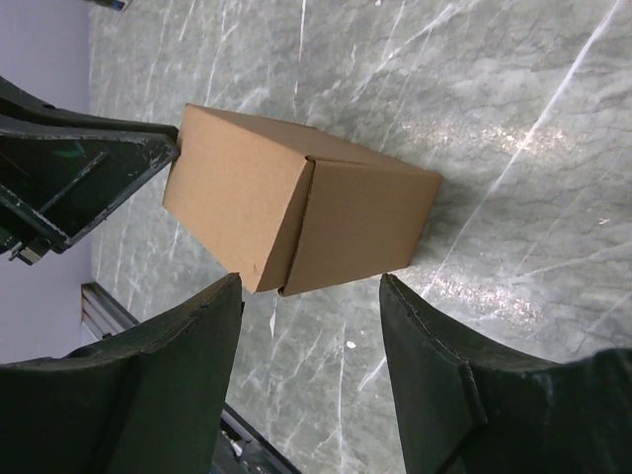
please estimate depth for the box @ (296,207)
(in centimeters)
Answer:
15.2 centimeters
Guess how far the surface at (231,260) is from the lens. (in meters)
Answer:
0.173 meters
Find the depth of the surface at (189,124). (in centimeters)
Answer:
21.2 centimeters
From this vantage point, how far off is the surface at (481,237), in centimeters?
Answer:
20.7 centimeters
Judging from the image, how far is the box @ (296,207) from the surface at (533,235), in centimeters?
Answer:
12.0 centimeters
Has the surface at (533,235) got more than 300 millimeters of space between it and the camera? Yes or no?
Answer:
no
